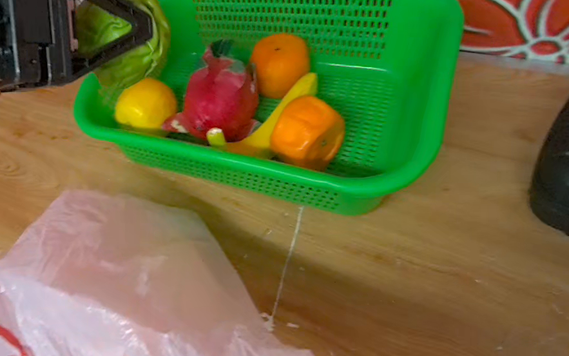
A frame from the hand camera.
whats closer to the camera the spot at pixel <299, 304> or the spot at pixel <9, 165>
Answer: the spot at pixel <299, 304>
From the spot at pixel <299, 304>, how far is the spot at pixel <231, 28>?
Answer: about 35.6 cm
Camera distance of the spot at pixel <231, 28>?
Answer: about 59.6 cm
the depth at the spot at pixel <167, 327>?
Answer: about 22.7 cm
